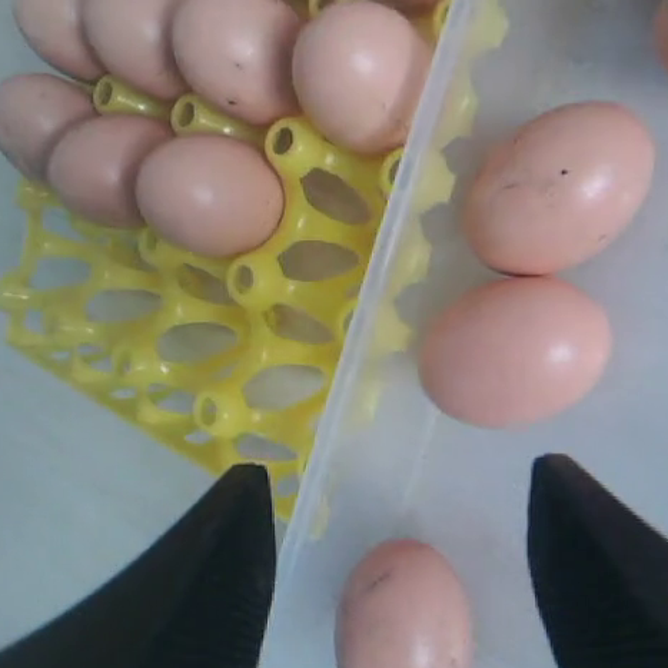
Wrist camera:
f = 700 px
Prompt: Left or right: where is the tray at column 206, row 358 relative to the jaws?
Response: left

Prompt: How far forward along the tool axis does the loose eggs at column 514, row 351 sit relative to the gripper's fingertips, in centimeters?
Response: 7.5

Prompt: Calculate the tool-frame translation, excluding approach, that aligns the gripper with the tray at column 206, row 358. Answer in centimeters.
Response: 7.2 left and 4.0 down

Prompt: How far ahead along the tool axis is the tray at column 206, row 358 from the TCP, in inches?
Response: 6.1

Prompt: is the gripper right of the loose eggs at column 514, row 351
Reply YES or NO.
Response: NO

